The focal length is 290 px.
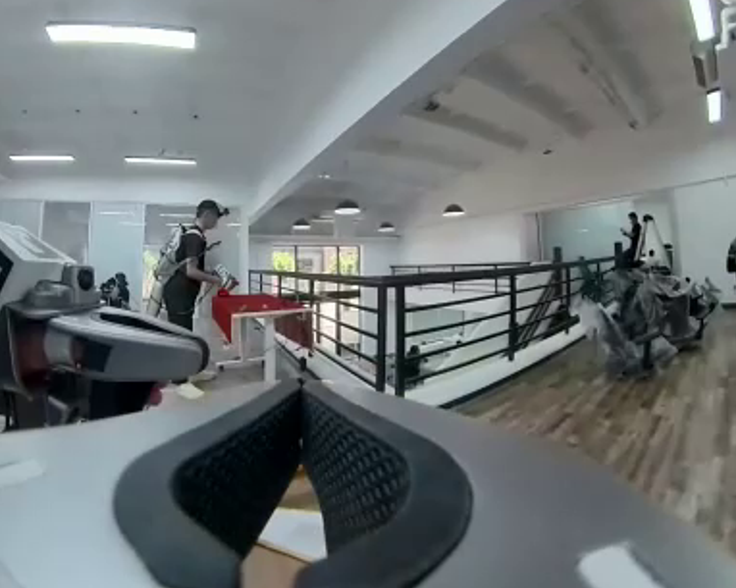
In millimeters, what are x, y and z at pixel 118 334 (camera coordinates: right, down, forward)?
(-150, 32, 140)

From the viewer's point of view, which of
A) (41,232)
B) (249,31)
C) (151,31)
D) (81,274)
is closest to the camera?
(81,274)

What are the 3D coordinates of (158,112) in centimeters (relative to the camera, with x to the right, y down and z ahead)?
(-333.7, -288.1, 331.0)

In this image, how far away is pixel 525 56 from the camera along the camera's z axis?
2762 mm

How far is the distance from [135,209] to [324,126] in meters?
4.40

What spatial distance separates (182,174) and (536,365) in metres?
6.29

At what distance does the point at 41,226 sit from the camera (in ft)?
10.61

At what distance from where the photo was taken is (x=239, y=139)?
4777mm

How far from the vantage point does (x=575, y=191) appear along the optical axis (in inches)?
204.73

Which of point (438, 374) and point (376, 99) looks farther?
point (438, 374)

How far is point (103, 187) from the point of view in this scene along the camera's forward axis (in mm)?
3782

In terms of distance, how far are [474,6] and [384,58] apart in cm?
75.5

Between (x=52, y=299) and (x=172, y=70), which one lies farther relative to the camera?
(x=172, y=70)

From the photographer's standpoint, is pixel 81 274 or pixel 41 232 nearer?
pixel 81 274

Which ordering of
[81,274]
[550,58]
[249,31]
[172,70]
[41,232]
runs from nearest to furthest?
1. [81,274]
2. [249,31]
3. [172,70]
4. [550,58]
5. [41,232]

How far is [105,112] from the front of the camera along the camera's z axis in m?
2.85

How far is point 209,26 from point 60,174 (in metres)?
4.49

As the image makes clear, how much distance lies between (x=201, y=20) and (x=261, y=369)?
371.6 cm

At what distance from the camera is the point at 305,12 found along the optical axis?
200.7 centimetres

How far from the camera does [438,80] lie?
1.40m

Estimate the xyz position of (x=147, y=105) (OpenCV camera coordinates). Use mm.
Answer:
(-3332, -2838, 3006)

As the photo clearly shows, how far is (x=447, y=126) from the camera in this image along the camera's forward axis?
438.5 cm

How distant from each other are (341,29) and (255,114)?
108.57 inches
